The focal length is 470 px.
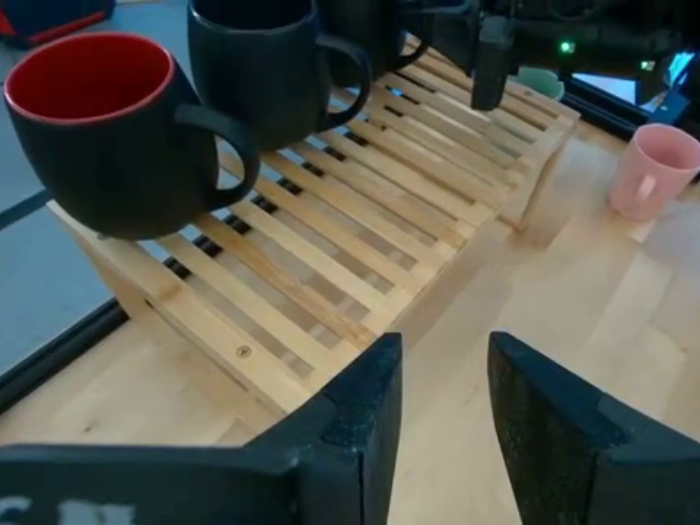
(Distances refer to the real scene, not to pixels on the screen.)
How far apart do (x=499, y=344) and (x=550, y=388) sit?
2.1 centimetres

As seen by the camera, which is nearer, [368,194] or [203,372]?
[368,194]

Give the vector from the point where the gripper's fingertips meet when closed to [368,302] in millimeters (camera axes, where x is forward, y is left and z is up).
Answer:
(210, 9, -7)

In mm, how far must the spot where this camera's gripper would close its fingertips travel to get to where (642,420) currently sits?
50

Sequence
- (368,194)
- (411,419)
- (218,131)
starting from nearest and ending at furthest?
(218,131)
(368,194)
(411,419)

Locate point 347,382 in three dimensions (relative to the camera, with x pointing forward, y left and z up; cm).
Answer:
(7.8, 0.0, -2.0)

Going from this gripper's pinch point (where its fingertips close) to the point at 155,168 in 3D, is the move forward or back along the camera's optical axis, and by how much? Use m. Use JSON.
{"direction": "forward", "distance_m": 0.176}

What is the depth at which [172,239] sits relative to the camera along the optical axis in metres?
0.344

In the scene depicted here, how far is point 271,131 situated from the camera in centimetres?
36.9

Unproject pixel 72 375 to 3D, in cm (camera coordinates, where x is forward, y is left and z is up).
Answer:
(46.4, 25.6, -10.5)

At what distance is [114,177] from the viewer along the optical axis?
278 mm

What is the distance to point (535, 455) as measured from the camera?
74mm

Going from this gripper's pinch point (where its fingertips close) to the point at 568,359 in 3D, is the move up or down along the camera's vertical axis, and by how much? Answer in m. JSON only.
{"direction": "down", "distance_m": 0.082}

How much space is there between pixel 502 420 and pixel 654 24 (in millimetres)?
337

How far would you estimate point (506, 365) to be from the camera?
0.087m

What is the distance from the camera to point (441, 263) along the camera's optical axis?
1.112ft

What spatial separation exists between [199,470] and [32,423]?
1.626 feet

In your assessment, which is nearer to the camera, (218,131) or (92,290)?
(218,131)

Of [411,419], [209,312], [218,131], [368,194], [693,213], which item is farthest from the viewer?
[693,213]

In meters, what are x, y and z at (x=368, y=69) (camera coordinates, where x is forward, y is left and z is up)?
(0.353, -0.014, 0.144)

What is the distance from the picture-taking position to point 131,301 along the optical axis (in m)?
0.462

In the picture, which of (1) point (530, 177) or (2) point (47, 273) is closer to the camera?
(1) point (530, 177)

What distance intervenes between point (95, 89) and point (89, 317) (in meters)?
0.249

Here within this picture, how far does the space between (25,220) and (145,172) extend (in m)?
1.670

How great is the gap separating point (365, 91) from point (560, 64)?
0.151 metres

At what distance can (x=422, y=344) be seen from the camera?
0.484m

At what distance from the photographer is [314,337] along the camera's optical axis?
30.4 cm
